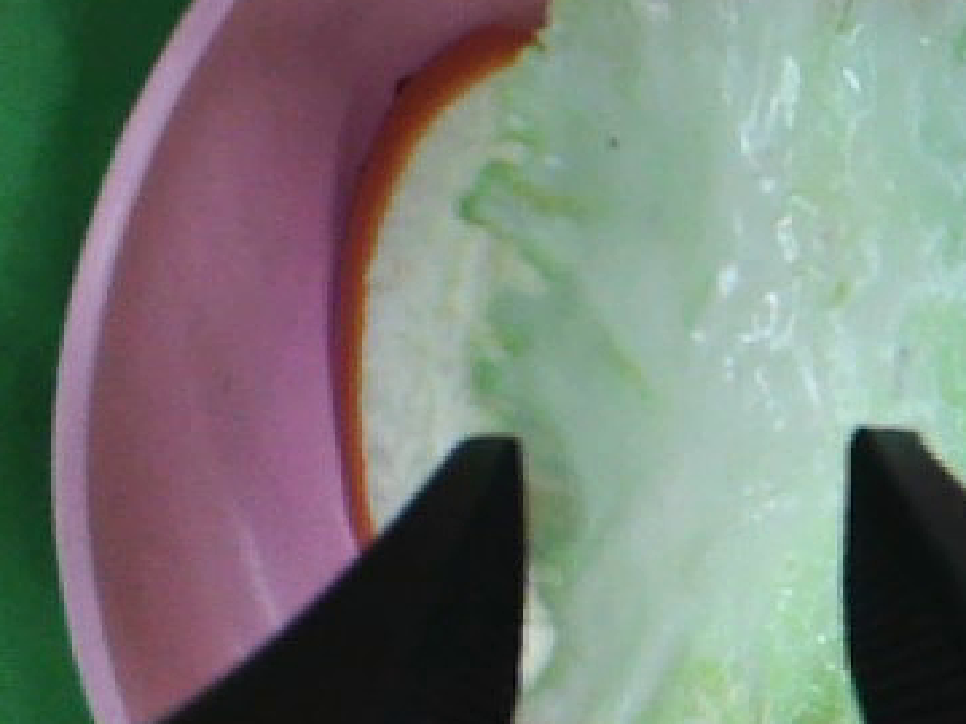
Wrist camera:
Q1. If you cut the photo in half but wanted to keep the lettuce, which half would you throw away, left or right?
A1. left

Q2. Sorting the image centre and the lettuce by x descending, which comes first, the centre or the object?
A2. the object

